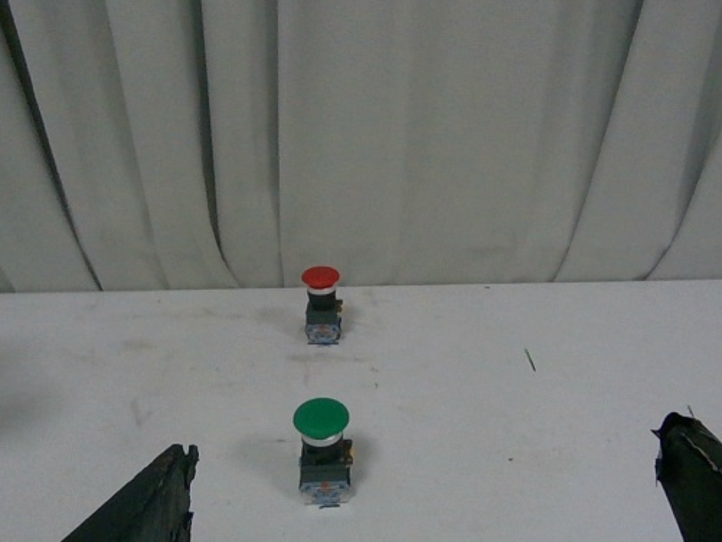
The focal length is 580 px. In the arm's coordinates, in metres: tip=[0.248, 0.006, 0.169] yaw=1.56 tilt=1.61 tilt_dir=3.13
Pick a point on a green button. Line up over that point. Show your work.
Green button: at (324, 449)
Spot straight below the gripper: below the image
Offset right in the image: about -0.034 m
Offset up in the image: about 0.228 m
Image right, in the arm's axes = (cos(yaw), sin(yaw)) = (cos(1.56), sin(1.56)) = (0.011, 1.000)
Image up, in the arm's axes = (-sin(yaw), cos(yaw)) = (-1.000, 0.011)
Move = offset right * image right + offset up * image up = -0.034 * (0.011, 1.000) + 0.228 * (-1.000, 0.011) = (-0.228, -0.031) m
New position = tip + move = (0.248, 0.006) + (-0.228, -0.031) = (0.020, -0.025) m
Distance to move = sqrt((-0.228)^2 + (-0.031)^2) = 0.230 m
Lined up before the move (within 0.02 m)? 0.230 >= 0.02, so no
